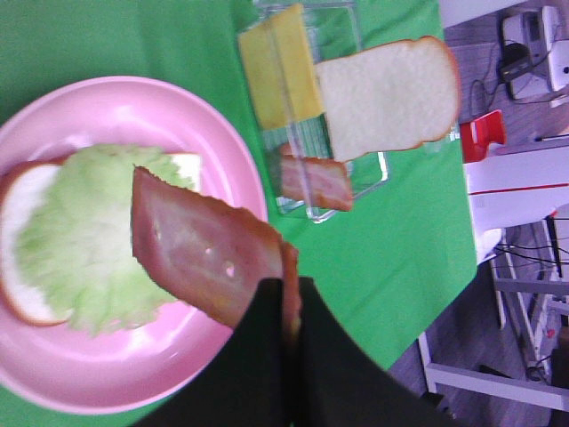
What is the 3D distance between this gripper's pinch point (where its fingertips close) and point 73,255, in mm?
177

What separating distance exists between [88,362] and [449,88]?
1.157 ft

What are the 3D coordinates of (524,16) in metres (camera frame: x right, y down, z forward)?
(1.629, -1.197, 2.982)

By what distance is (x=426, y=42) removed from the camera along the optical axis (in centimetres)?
39.6

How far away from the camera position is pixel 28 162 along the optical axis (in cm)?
25.0

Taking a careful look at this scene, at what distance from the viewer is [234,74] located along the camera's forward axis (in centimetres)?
38.5

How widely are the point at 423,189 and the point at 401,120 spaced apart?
23.0 centimetres

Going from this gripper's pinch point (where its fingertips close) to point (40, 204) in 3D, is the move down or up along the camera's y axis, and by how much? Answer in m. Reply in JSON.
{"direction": "up", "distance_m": 0.026}

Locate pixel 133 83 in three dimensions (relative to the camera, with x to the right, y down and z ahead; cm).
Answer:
(-9.4, -7.0, 27.9)

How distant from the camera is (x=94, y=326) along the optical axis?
0.262 metres

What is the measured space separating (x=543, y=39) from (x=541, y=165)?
5.505 ft

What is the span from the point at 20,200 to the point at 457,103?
0.344m

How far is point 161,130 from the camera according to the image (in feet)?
1.035

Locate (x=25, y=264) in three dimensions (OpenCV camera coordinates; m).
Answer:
(-0.137, 0.038, 0.236)

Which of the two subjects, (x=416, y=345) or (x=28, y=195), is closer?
(x=28, y=195)

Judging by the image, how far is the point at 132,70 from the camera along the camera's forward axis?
0.316 metres

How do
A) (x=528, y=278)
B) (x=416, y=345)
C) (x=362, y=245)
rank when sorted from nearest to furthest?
(x=362, y=245)
(x=416, y=345)
(x=528, y=278)

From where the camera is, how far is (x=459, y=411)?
2.218 m

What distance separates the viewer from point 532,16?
2959 millimetres

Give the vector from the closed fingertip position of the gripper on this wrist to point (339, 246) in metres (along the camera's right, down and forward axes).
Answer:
(0.061, 0.025, 0.353)

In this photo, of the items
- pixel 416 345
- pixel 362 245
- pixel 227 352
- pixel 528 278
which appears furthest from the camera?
pixel 528 278

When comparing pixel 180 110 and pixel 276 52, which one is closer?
pixel 180 110

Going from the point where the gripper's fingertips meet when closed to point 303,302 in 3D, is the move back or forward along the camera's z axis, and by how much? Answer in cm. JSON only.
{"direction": "back", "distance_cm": 2.0}

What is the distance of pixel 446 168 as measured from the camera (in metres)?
0.686

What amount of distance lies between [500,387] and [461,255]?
1.432 m

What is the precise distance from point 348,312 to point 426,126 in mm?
213

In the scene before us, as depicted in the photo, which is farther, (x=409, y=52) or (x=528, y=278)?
(x=528, y=278)
